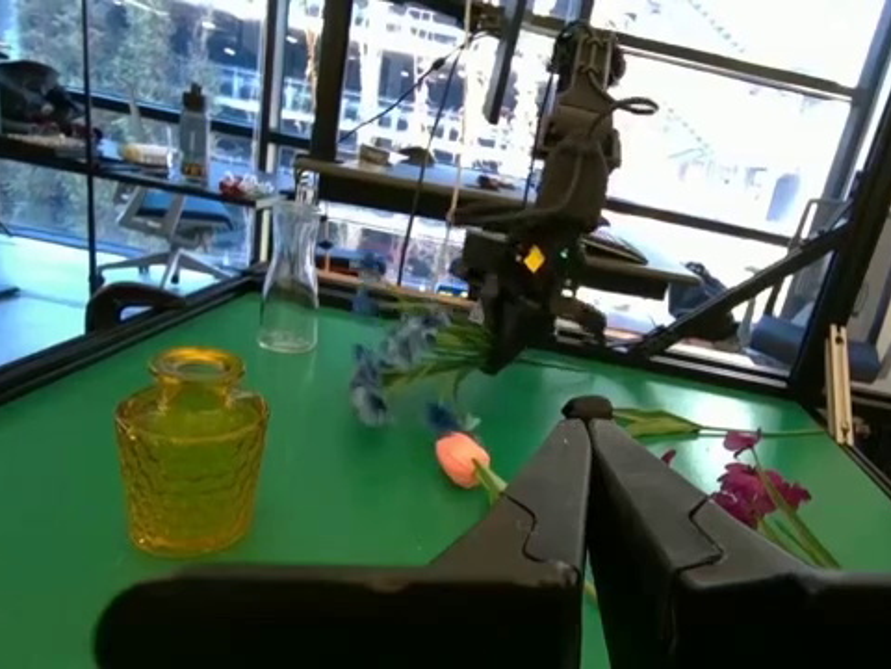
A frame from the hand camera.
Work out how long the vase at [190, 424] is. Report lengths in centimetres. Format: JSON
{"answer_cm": 10.9}
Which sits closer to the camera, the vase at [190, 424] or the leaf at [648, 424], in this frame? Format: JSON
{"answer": "vase"}
